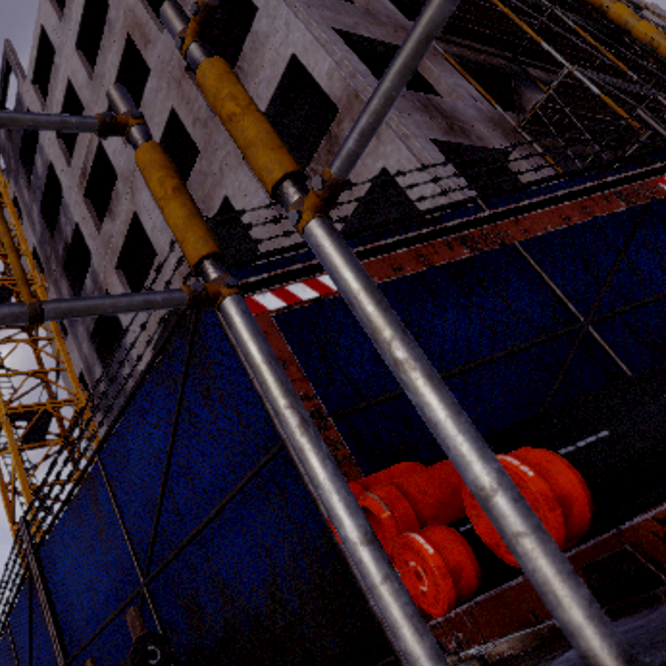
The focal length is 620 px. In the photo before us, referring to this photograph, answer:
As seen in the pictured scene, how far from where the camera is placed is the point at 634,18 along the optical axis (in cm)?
2001

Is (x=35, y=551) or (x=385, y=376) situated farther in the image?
(x=35, y=551)

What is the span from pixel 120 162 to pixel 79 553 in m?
19.1

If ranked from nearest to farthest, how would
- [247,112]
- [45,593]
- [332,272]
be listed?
[332,272] → [247,112] → [45,593]

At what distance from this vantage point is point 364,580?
89 centimetres

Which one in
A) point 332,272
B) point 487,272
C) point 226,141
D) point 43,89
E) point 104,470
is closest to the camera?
point 332,272

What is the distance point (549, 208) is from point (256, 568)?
2.81 metres

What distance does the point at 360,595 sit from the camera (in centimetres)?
289

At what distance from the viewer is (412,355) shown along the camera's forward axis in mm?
884

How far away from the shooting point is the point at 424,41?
33.3 inches

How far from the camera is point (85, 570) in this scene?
16.3ft

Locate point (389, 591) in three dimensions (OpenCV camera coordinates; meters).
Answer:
(0.08, 0.37, 0.87)

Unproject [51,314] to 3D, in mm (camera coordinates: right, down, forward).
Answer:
(-444, -29, 914)

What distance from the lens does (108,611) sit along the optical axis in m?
4.67

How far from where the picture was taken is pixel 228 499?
3.44 metres

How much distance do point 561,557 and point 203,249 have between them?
769 millimetres

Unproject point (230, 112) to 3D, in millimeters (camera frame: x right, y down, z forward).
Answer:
(-191, -391, 1119)

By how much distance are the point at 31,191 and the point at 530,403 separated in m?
30.9

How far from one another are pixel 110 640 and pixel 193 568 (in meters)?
1.57

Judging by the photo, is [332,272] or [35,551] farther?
[35,551]

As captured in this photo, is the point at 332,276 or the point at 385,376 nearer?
the point at 332,276

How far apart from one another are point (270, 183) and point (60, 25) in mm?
28668

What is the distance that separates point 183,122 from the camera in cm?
1819
